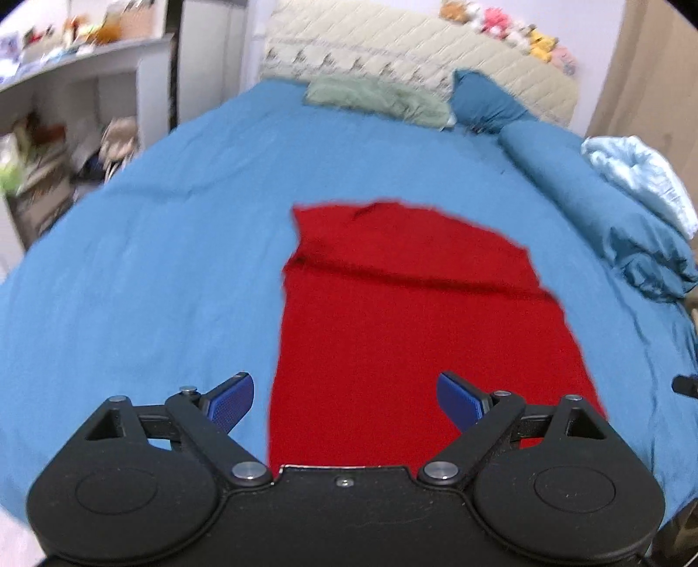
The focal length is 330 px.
Prompt: Compute the depth of the spot at (290, 295) in camera coordinates. Use centimeters.
Response: about 39.3 centimeters

Prompt: Which is farther out, the green pillow or the spot at (152, 450)?
Response: the green pillow

Prompt: Locate a blue pillow and estimate the distance from the camera (centimeters).
Response: (484, 107), 127.0 centimeters

Prompt: Depth reading at the red knit garment at (405, 322) in centimeters?
Response: about 39.4 centimeters

Prompt: Compute the norm of the vector from the spot at (549, 213) to the spot at (181, 219). Use centimeters.
Response: about 92.2 centimeters

Prompt: When you look at this picture and think about how far things are from the camera, which would you say is nearer, the blue bed sheet at (152, 279) or the spot at (444, 128)?
Response: the blue bed sheet at (152, 279)

